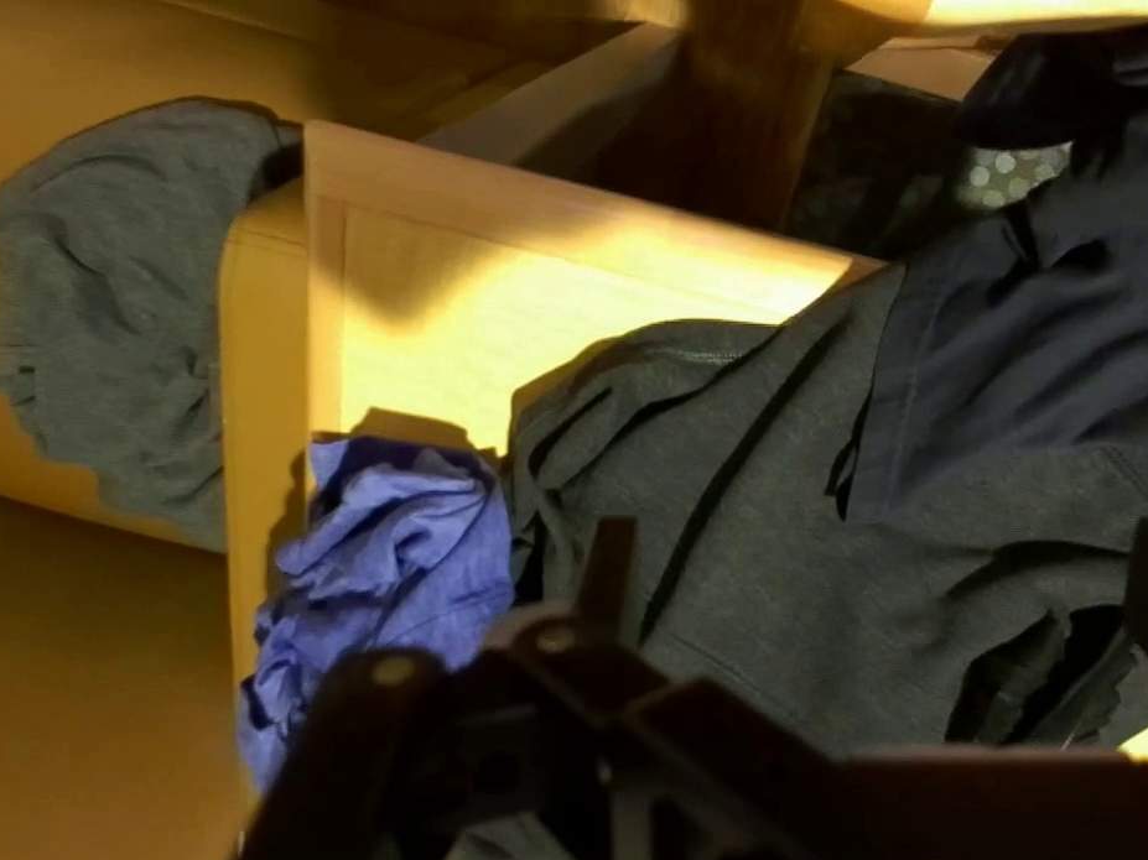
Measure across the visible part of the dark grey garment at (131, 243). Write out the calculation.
Actual size ≈ 29.6 cm
Endpoints: (89, 469), (158, 104)
Size in pixels = √((158 − 89)² + (469 − 104)²) = 371 px
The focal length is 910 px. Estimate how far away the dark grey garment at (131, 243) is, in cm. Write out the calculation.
Depth = focal length × actual size / size in pixels = 910 × 29.6 / 371 = 72.6 cm
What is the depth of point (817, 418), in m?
0.393
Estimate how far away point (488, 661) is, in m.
0.117
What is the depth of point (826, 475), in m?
0.411
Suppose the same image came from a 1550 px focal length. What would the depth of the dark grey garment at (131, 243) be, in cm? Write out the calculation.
Depth = focal length × actual size / size in pixels = 1550 × 29.6 / 371 = 123.7 cm
